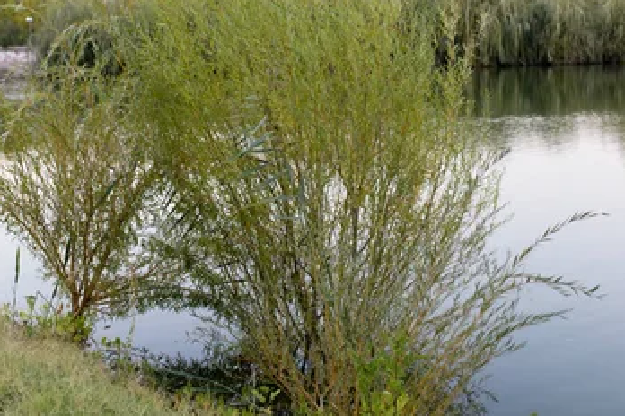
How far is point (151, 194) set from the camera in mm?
7021

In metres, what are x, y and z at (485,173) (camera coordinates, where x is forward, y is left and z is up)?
(5.99, -1.10, 0.22)

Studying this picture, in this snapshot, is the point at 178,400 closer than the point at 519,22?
Yes

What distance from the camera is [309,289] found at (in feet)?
18.1

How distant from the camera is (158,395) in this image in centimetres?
554

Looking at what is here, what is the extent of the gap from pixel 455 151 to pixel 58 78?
3.52m

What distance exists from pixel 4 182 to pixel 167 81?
2416mm

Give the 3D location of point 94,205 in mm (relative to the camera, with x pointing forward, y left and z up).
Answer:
(7212, 1670, 21)

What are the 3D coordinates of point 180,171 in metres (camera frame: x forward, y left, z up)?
(5.93, 0.83, 0.23)

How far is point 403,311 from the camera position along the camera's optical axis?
533 cm

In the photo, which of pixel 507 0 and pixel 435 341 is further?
pixel 507 0

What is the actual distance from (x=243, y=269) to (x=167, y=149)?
3.02 ft

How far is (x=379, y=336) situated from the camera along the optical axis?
5218mm

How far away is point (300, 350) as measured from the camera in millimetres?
5924

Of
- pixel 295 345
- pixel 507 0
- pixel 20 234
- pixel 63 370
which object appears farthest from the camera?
pixel 507 0

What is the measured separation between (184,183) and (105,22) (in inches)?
49.8

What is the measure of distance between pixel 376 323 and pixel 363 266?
1.08ft

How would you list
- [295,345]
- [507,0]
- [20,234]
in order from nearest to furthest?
1. [295,345]
2. [20,234]
3. [507,0]

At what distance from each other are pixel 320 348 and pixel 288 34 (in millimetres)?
1825

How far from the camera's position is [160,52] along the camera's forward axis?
5.65 m

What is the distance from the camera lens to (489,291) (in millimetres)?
5657

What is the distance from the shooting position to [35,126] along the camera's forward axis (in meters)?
7.18

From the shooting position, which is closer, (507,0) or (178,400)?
(178,400)
